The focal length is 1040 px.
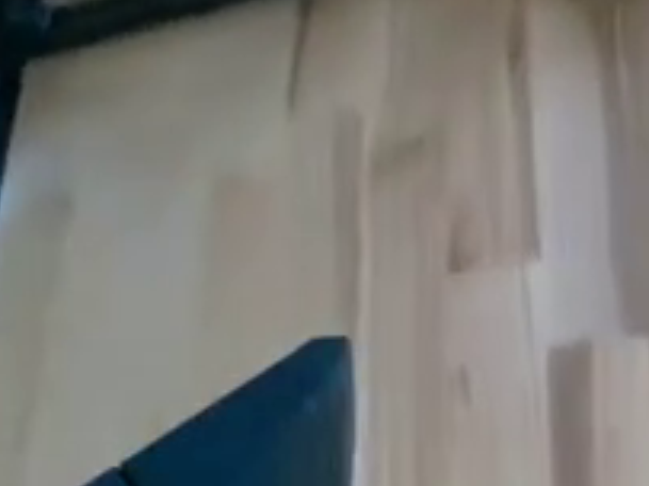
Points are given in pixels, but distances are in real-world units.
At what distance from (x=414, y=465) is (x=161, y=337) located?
0.154 meters

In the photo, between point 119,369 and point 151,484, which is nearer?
point 151,484

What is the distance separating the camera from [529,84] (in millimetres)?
476

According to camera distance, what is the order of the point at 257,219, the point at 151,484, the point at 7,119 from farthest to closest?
the point at 7,119 → the point at 257,219 → the point at 151,484

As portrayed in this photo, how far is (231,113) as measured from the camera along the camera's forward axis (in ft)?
1.834

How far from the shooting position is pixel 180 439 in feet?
0.275

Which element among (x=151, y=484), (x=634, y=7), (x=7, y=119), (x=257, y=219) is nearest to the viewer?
(x=151, y=484)

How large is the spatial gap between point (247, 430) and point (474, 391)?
1.178ft

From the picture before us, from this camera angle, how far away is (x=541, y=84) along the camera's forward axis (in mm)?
473

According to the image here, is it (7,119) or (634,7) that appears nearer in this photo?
(634,7)

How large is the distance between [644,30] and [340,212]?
0.167 metres

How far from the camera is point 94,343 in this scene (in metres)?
0.544

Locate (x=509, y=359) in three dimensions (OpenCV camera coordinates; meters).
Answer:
(0.079, 0.049, 0.430)

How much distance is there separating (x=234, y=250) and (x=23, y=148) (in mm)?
173

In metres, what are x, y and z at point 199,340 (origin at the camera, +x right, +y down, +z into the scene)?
(-0.057, 0.046, 0.513)

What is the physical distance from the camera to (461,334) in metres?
0.446

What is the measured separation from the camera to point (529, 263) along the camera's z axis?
44.2 cm

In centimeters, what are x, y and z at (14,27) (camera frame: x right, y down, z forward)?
(-17.5, -12.5, 62.6)

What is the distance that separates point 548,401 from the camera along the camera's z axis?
415mm

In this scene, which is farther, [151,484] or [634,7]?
[634,7]

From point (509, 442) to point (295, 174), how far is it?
0.180m

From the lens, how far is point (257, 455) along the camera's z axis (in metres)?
0.079

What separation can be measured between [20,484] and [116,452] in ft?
0.180
